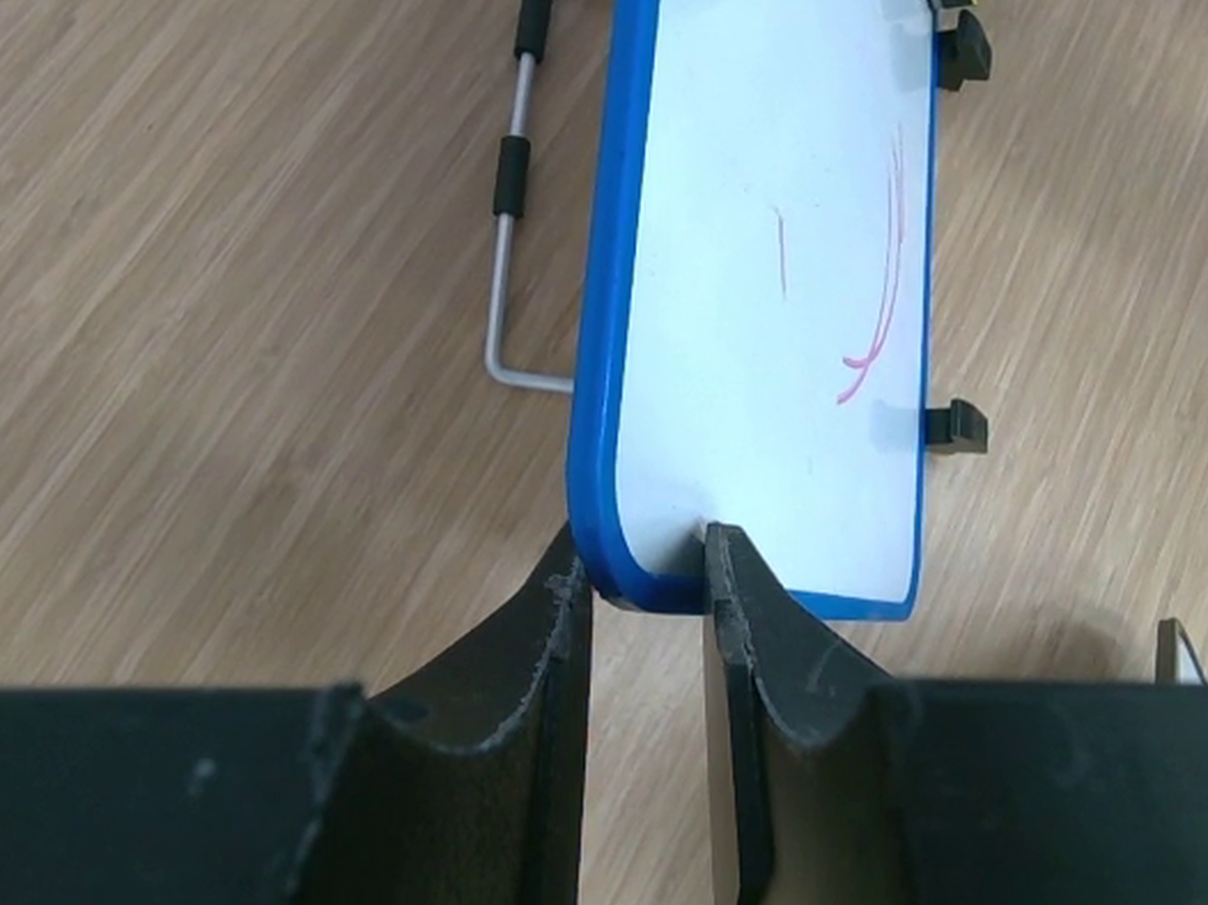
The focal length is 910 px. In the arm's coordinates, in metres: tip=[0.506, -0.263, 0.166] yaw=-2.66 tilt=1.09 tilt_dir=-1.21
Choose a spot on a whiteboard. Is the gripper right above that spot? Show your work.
Whiteboard: at (768, 347)
Spot straight below the gripper: (654, 542)
Gap right in the image ≈ 0.025 m
Gap up in the image ≈ 0.039 m
Image right, in the arm's axes = (cos(yaw), sin(yaw)) = (cos(-2.66), sin(-2.66)) = (-0.886, -0.463)
Image up, in the arm's axes = (-sin(yaw), cos(yaw)) = (0.463, -0.886)
Move = gap right × image right + gap up × image up = 0.025 × (-0.886, -0.463) + 0.039 × (0.463, -0.886) = (-0.004, -0.046) m
Goal = tip + move = (0.506, -0.263) + (-0.004, -0.046) = (0.502, -0.309) m
Distance to move = √((-0.004)² + (-0.046)²) = 0.046 m
Lined up (within 0.02 m)? 0.046 ≥ 0.02, so no
